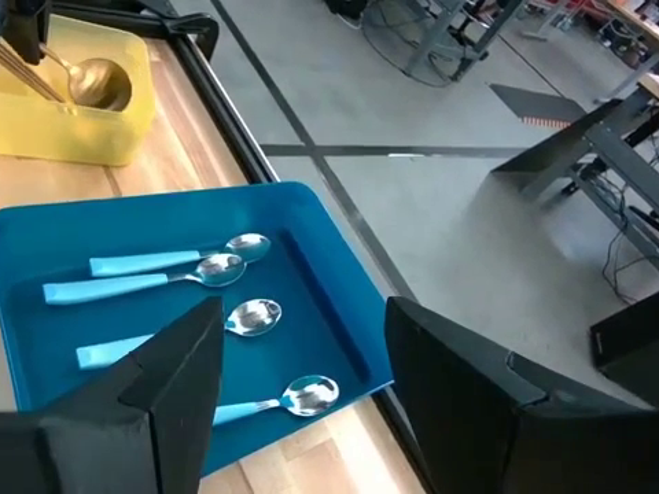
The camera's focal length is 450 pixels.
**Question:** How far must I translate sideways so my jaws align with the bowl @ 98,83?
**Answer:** 16.7 centimetres left.

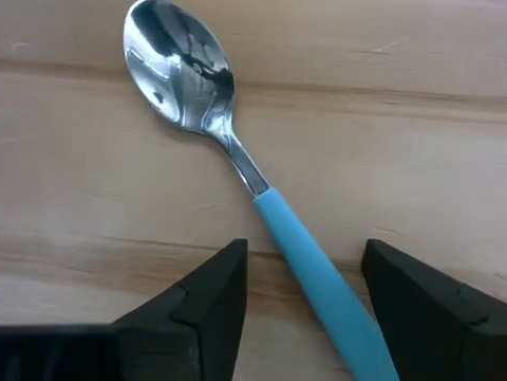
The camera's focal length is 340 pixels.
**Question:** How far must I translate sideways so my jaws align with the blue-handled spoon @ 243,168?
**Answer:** 2.1 centimetres left.

